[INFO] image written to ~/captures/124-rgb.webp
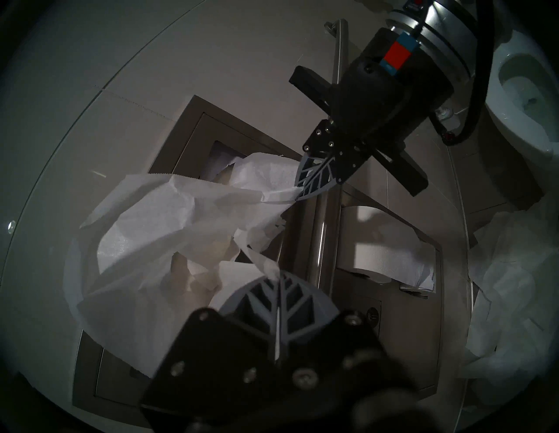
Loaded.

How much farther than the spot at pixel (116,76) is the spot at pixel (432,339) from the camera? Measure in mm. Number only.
219
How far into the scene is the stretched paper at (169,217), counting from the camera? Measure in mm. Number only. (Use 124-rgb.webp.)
172
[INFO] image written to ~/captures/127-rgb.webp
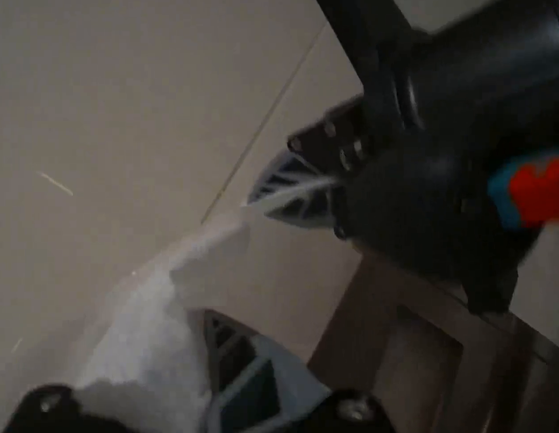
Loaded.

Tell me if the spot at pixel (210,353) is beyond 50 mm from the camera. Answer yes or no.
yes
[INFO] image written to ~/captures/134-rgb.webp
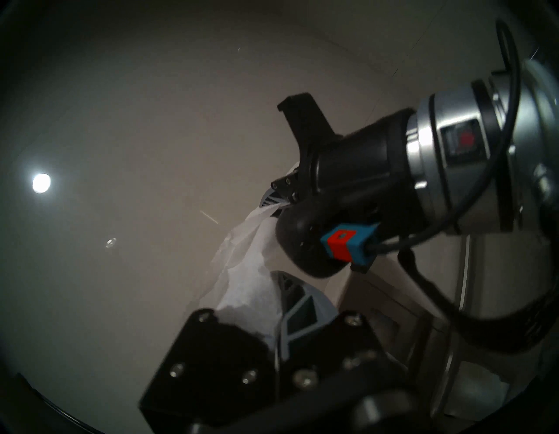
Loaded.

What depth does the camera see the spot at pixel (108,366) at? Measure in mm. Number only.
237
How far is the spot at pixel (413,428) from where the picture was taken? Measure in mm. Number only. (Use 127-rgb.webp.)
362
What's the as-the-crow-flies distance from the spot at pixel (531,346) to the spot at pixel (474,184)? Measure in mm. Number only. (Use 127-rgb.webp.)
431
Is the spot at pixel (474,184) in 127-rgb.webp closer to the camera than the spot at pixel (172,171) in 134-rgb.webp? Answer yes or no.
yes
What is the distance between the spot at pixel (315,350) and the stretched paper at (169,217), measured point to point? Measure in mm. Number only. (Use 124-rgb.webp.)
156
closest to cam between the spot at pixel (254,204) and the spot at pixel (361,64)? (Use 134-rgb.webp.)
spot at pixel (254,204)
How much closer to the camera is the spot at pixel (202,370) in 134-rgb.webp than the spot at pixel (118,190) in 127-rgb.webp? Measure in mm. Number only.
267
